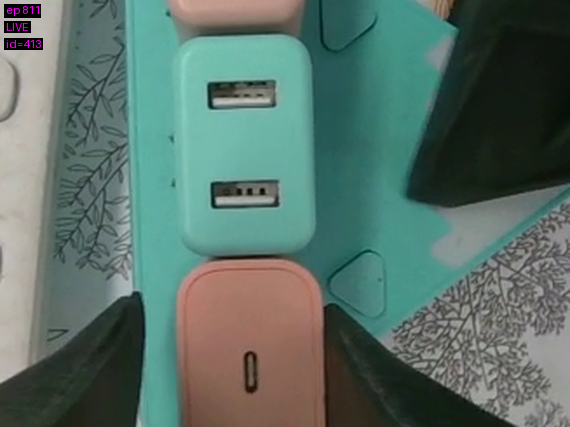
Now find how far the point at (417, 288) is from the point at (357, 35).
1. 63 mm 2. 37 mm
1.
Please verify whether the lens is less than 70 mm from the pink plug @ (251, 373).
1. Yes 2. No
2.
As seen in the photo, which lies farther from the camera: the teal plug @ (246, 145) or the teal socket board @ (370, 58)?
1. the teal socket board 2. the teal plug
1.
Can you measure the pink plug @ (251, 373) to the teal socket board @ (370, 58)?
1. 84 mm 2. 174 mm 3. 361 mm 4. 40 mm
1.
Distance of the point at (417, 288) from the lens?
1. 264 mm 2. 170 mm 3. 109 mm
2.
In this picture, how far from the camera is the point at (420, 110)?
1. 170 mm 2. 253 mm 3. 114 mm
1.
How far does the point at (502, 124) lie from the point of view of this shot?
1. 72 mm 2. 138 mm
2.
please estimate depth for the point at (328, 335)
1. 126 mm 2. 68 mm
1.
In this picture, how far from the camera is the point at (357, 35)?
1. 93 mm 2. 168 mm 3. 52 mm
2.
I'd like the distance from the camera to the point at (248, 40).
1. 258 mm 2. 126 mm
2.
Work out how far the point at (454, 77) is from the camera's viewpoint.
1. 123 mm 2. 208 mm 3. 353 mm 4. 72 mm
1.
